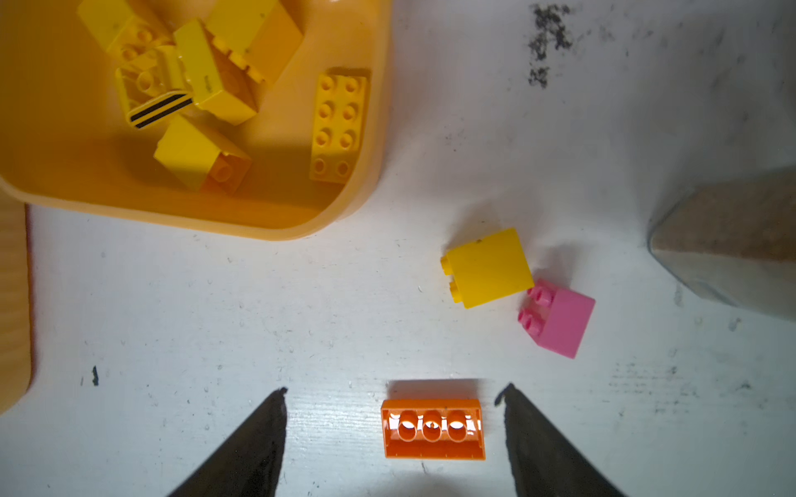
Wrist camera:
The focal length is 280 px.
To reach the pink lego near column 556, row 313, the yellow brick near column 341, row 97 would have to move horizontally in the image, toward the right.
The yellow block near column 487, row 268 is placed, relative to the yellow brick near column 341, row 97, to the right in this shot.
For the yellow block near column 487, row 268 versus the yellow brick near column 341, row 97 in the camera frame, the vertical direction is down.
